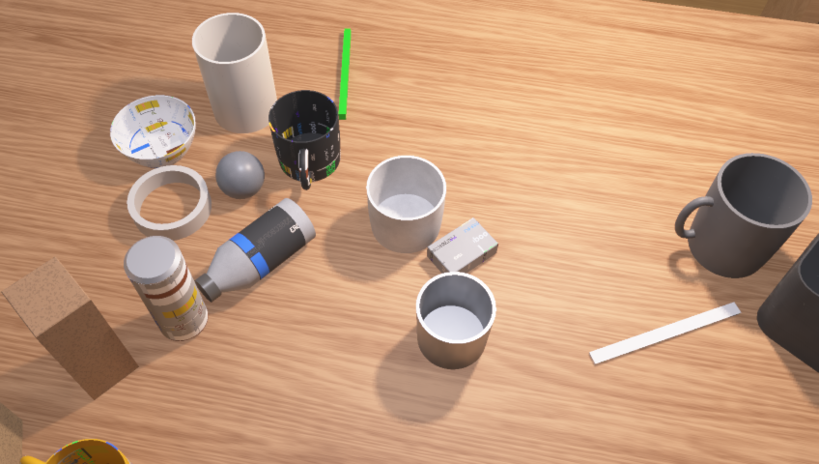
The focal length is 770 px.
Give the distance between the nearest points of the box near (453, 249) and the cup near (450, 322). 1.1 inches
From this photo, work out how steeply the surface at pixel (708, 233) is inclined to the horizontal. 88°
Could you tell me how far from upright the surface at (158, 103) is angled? 17°
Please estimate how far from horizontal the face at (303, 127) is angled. 87°
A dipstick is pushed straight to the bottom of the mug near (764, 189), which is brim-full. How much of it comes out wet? 4.1 inches
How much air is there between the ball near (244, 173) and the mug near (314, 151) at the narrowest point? 0.9 inches
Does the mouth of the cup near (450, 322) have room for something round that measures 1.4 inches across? yes
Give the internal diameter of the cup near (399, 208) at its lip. 3.2 inches
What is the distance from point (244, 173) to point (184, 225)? 3.6 inches
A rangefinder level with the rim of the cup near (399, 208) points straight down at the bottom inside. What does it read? 2.7 inches
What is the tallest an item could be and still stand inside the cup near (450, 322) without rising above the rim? 2.6 inches
